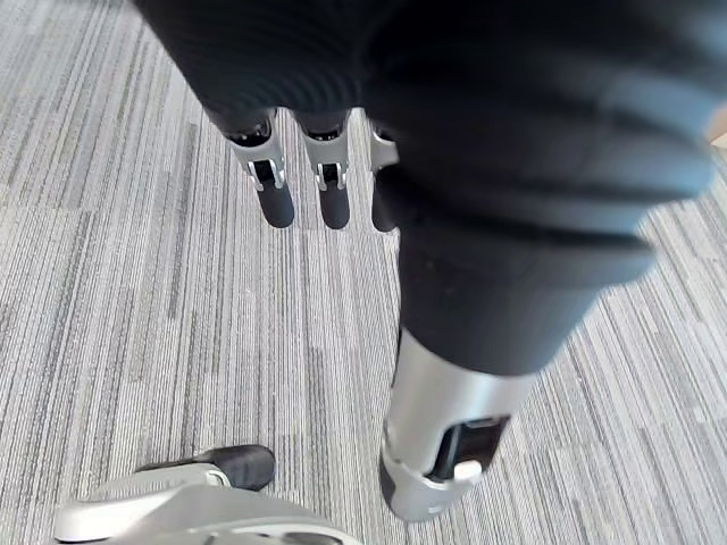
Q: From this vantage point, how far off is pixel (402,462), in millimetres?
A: 77 millimetres
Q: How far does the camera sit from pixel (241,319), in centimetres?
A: 60.0 centimetres
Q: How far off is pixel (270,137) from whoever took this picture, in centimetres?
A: 12.9 centimetres
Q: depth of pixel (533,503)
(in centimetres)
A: 64.1 centimetres
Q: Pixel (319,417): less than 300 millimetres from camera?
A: no
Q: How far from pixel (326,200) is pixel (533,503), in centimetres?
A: 72.1 centimetres
